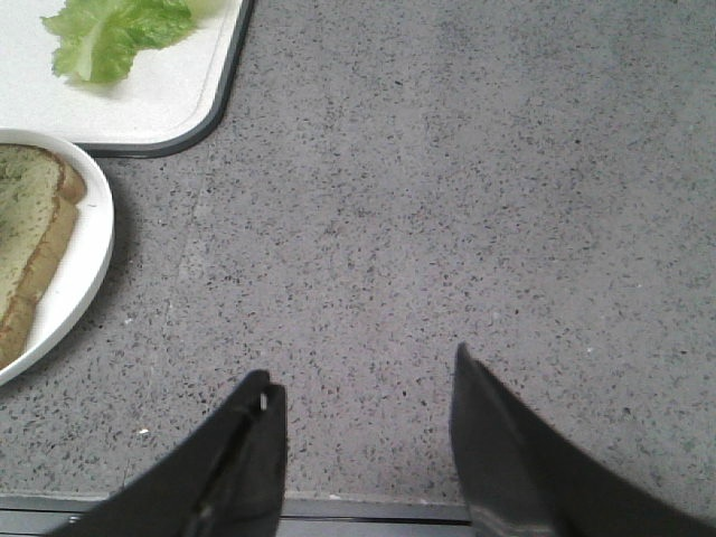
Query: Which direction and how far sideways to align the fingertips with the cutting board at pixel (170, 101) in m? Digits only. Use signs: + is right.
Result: -0.131
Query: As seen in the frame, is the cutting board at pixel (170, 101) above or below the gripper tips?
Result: above
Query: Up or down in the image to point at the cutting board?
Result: up
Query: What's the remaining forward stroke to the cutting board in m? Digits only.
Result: 0.294
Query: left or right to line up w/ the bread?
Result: left
